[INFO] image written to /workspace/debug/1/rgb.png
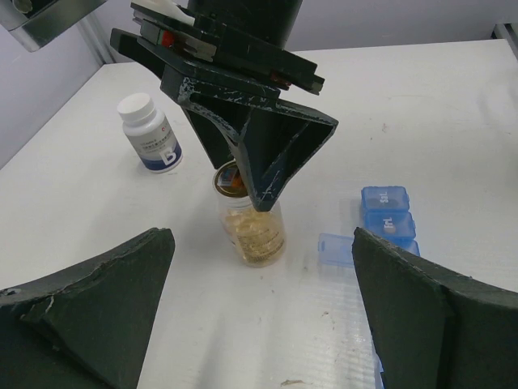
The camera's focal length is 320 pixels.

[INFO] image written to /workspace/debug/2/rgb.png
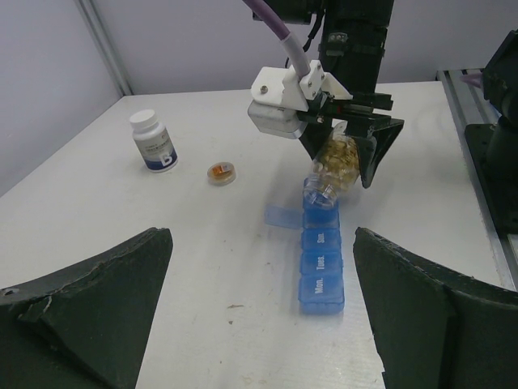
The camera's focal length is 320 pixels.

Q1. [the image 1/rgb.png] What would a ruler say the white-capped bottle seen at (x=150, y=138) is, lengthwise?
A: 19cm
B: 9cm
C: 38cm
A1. B

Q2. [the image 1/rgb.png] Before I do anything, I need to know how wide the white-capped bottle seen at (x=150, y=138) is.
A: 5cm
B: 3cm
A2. A

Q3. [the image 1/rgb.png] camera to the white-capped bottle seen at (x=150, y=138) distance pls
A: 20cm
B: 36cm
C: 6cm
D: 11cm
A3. B

